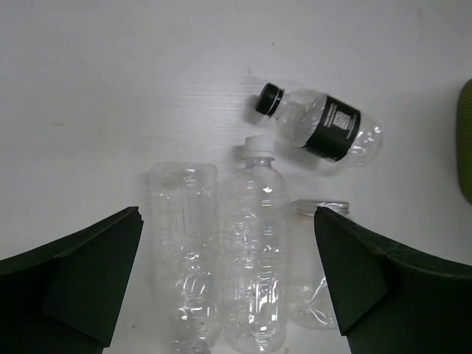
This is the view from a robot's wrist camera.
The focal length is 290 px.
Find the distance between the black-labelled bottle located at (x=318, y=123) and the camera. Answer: 11.1 inches
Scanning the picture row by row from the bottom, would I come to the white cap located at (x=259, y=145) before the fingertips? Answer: No
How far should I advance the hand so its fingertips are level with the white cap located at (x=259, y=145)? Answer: 4.8 inches
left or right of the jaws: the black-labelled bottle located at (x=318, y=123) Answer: Right
